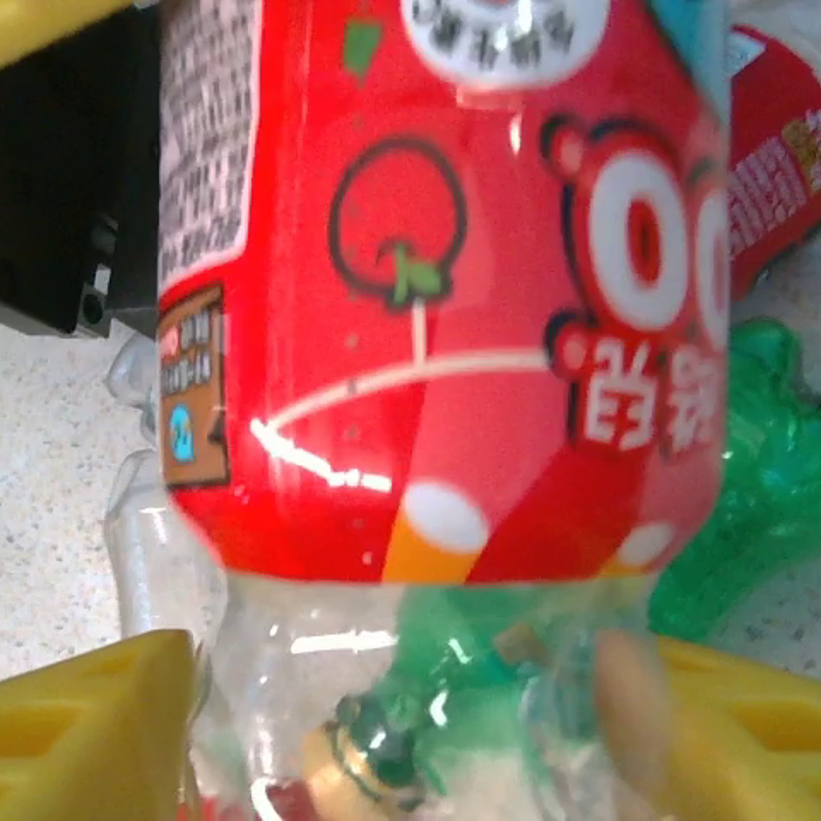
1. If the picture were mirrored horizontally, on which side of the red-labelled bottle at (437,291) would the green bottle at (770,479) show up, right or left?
left
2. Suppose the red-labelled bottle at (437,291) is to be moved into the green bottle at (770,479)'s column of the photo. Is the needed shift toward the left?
no
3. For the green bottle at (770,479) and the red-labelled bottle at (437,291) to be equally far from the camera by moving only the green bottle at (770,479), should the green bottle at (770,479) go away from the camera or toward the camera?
toward the camera
